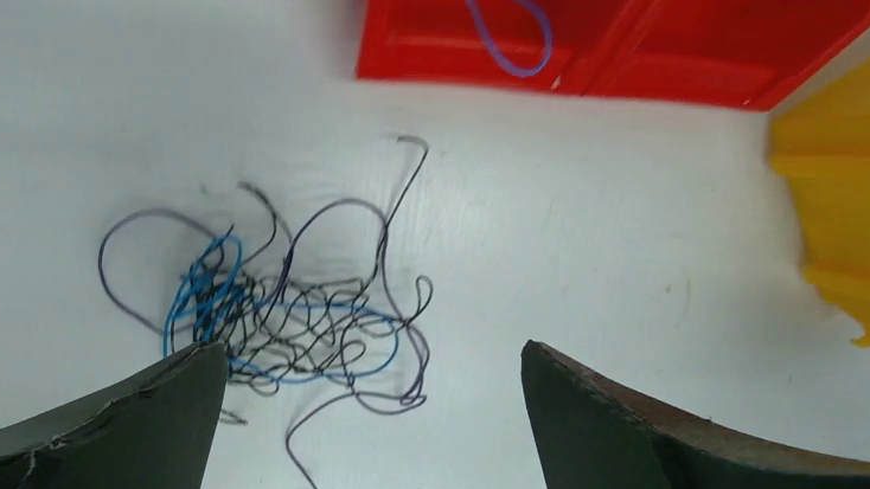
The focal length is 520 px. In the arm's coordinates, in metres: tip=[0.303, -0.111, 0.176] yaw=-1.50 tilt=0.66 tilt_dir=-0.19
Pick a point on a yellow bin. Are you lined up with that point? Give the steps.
Yellow bin: pixel (821, 135)
Spot straight below the gripper: (322, 259)
Offset right in the image ~ 0.291 m
Offset up in the image ~ 0.072 m
Image right, in the arm's axes = (cos(yaw), sin(yaw)) = (cos(-1.50), sin(-1.50)) = (0.071, -0.997)
Image up, in the arm's axes = (-sin(yaw), cos(yaw)) = (0.997, 0.071)
Move = offset right * image right + offset up * image up = 0.291 * (0.071, -0.997) + 0.072 * (0.997, 0.071) = (0.092, -0.285) m
Target = tip + move = (0.303, -0.111) + (0.092, -0.285) = (0.395, -0.396) m
Distance to move = sqrt(0.092**2 + (-0.285)**2) = 0.299 m
Lined up (within 0.02 m)? 0.299 >= 0.02, so no
